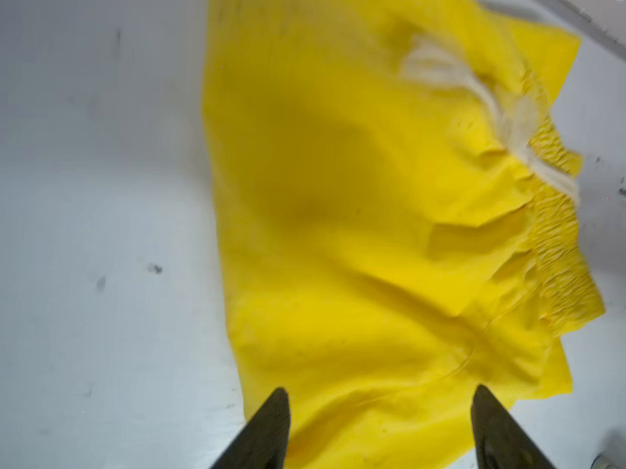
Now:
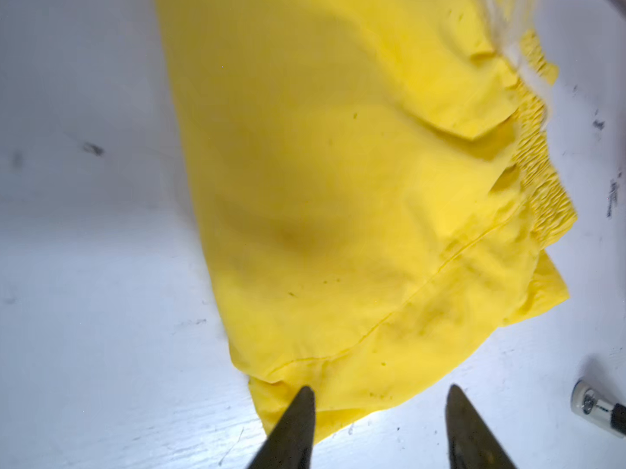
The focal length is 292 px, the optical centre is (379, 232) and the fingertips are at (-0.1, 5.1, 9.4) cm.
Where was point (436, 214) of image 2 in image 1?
[437, 301]
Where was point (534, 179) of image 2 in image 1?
[552, 266]
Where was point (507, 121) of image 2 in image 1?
[520, 210]
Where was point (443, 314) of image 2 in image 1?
[452, 396]
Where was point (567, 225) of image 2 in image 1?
[591, 317]
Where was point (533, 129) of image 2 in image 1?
[556, 216]
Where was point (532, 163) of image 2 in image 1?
[553, 250]
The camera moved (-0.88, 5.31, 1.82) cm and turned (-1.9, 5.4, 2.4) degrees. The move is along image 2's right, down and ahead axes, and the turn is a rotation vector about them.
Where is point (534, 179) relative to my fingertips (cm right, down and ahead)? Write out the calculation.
Same point in image 1: (552, 266)
Lens distortion: small, but non-square pixels can throw off triangulation
Depth by eye ≈ 21.6 cm
Right of the camera ≈ 11.5 cm
Down from the camera ≈ -3.7 cm
From the fingertips = (right, down, depth) − fingertips = (11.5, -3.7, 21.6) − (-0.1, 5.1, 9.4) = (11.6, -8.8, 12.2) cm
Between the fingers? no
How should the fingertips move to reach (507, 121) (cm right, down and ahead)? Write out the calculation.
Same point in image 1: (520, 210)
Lens distortion: small, but non-square pixels can throw off triangulation
Depth by eye ≈ 18.8 cm
Right of the camera ≈ 8.3 cm
Down from the camera ≈ -6.7 cm
From the fingertips = (right, down, depth) − fingertips = (8.3, -6.7, 18.8) − (-0.1, 5.1, 9.4) = (8.4, -11.8, 9.4) cm
Between the fingers? no
